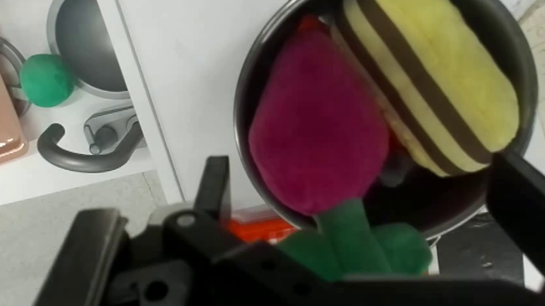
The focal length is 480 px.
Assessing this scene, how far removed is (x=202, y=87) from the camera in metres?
0.24

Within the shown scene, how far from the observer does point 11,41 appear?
606 millimetres

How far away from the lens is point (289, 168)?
0.544 feet

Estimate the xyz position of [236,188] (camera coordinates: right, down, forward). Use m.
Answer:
(-0.020, 0.019, 0.263)

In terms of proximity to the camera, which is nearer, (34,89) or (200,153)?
(200,153)

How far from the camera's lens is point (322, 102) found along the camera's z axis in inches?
6.59

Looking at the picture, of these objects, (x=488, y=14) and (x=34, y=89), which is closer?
(x=488, y=14)

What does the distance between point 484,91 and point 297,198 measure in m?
0.08

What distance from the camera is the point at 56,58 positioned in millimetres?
594

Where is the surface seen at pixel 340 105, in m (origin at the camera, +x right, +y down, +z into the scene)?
(0.024, -0.017, 0.168)

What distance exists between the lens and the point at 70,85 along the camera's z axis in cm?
60.0

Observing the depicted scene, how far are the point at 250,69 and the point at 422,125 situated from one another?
2.84 inches

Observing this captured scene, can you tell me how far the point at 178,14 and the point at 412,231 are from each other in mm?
148

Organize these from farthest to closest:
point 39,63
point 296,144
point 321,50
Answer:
point 39,63 → point 321,50 → point 296,144

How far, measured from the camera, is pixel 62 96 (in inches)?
23.49

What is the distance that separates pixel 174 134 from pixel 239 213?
0.187 ft

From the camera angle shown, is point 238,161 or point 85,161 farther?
point 85,161

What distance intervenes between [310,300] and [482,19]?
14.4cm

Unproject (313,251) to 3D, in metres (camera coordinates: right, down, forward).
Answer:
(0.013, 0.032, 0.157)

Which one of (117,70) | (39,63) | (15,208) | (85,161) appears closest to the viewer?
(85,161)

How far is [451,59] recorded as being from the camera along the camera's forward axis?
0.557 ft

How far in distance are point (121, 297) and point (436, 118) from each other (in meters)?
0.13

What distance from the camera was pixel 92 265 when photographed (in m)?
0.10
